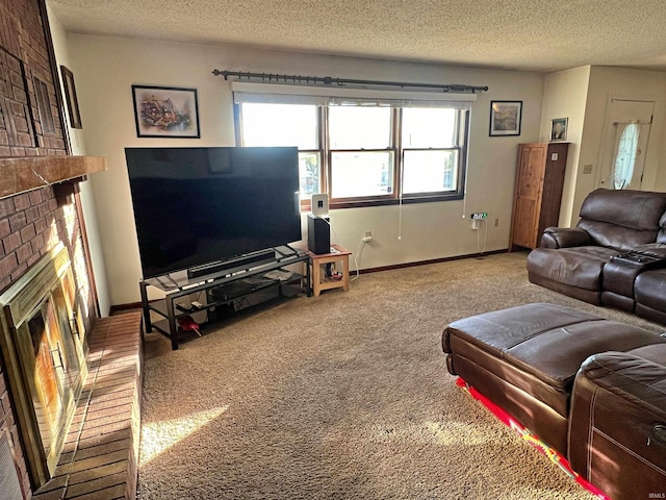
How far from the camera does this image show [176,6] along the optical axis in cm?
243

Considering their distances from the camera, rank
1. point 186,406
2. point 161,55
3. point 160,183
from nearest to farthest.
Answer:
point 186,406 → point 160,183 → point 161,55

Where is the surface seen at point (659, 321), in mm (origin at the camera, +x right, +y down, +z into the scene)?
(2493, 545, 2953)

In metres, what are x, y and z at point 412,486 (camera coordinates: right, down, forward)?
(0.33, 0.98, 1.59)

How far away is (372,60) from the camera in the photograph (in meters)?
3.92

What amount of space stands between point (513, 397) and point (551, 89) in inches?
172

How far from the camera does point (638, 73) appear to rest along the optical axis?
15.1 feet

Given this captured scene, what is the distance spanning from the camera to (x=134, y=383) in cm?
193

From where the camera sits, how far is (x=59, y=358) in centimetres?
166

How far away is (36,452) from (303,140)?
320 cm

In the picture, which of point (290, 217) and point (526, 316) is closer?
point (526, 316)

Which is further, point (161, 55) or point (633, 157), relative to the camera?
point (633, 157)

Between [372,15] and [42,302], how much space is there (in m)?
2.55

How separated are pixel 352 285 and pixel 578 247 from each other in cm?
229

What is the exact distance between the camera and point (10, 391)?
1231mm

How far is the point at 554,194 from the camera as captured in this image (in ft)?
15.5

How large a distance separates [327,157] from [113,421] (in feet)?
9.80

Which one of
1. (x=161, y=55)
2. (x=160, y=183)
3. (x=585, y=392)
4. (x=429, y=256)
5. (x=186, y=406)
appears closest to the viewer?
(x=585, y=392)

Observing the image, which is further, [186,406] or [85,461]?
[186,406]

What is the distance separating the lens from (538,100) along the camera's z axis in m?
4.84

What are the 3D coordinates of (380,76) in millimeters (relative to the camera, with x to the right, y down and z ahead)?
(487, -1782, 3975)

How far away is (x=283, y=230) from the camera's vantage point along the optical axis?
3518mm

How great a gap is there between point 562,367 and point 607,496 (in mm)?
473
